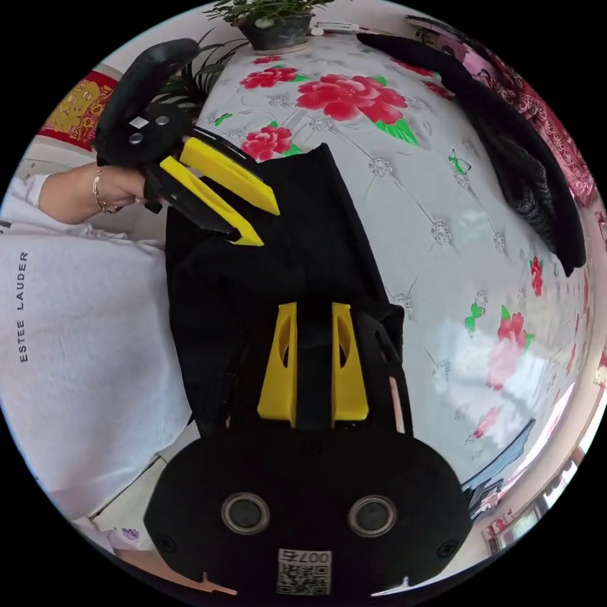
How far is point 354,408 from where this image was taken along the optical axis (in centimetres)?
6.0

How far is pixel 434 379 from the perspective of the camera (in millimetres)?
216

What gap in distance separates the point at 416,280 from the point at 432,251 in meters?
0.05

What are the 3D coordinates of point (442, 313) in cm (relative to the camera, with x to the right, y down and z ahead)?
(19.7, 0.6, 20.8)

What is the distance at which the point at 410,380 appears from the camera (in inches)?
8.63

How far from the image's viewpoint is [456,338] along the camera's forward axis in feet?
0.68

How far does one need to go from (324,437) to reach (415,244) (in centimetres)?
25.1

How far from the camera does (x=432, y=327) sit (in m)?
0.21

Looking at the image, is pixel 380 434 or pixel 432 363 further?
pixel 432 363

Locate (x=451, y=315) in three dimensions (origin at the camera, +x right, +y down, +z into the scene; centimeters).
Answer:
(21.5, 0.8, 20.7)

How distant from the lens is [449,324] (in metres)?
0.21

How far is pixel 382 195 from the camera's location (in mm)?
204

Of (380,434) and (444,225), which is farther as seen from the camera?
(444,225)

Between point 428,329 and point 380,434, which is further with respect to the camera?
point 428,329

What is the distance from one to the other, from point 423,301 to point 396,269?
60 mm

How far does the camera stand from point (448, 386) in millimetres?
214

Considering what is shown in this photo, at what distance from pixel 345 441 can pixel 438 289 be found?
248 millimetres

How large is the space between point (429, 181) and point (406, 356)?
0.27m

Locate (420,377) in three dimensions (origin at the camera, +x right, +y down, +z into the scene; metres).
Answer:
(0.171, 0.099, 0.218)

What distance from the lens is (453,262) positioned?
200mm
